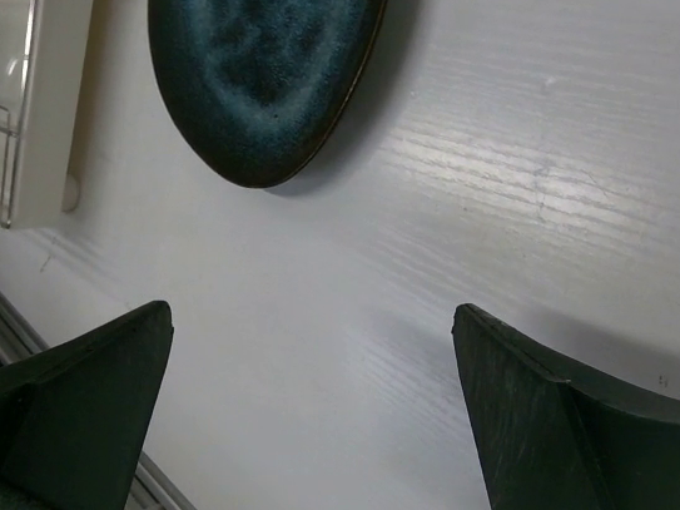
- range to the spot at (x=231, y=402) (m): 0.277
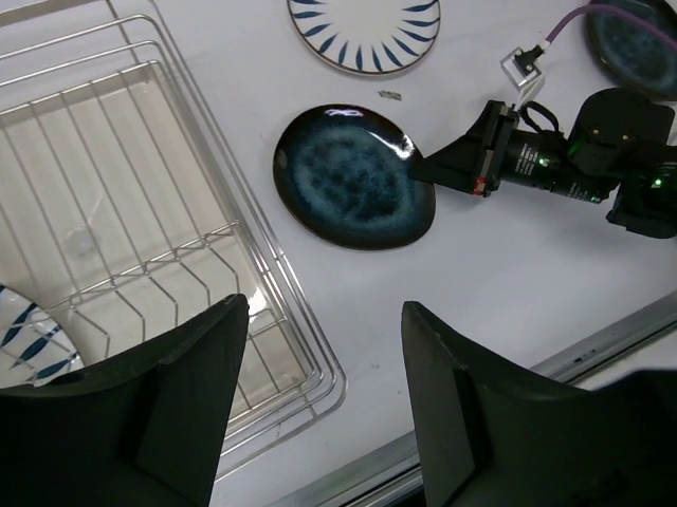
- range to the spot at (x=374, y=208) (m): 0.495
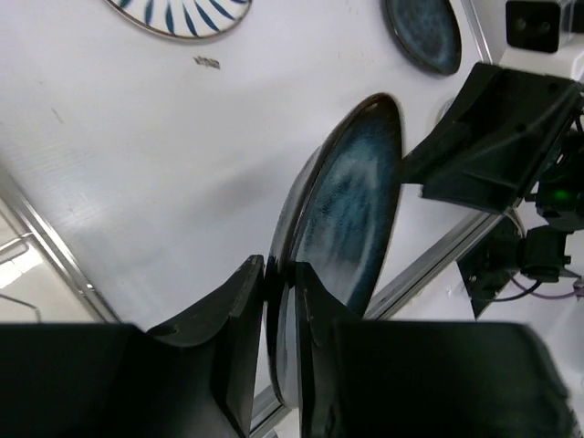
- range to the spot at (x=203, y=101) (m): 0.422
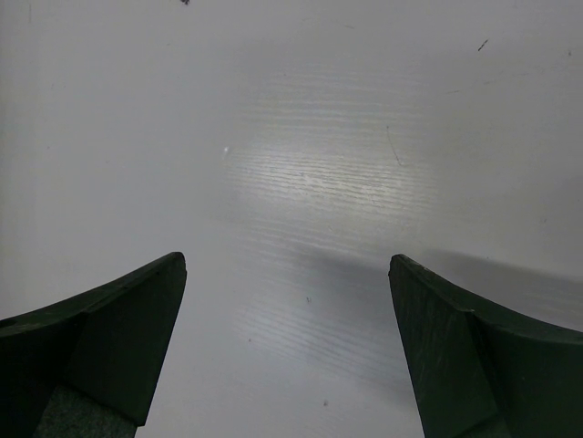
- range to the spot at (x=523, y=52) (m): 0.163
